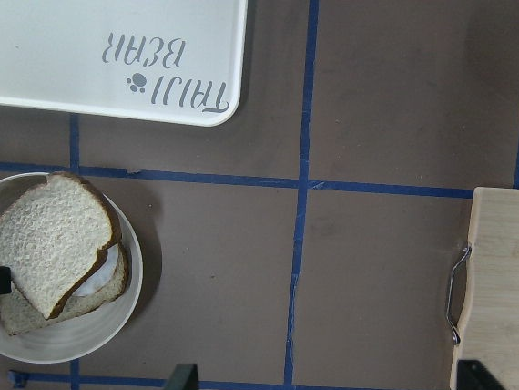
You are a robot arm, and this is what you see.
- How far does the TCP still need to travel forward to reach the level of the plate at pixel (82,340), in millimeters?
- That'd be 292 millimeters.
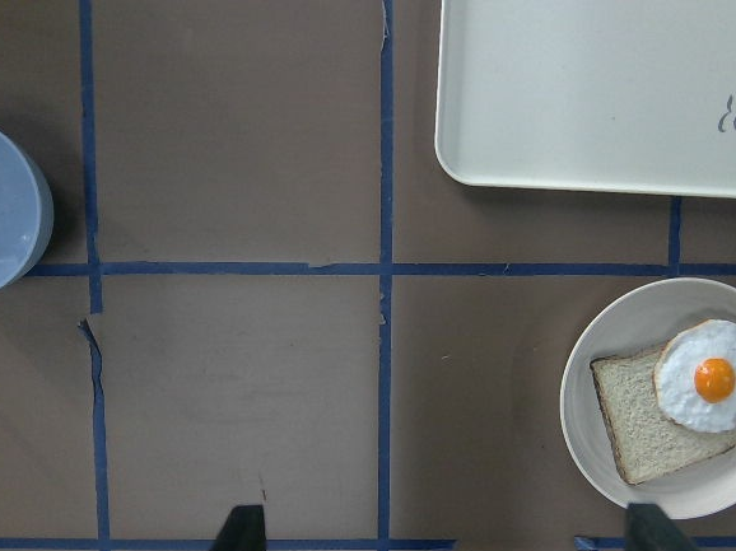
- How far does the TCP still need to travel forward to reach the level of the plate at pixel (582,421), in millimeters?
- That'd be 327 millimeters.
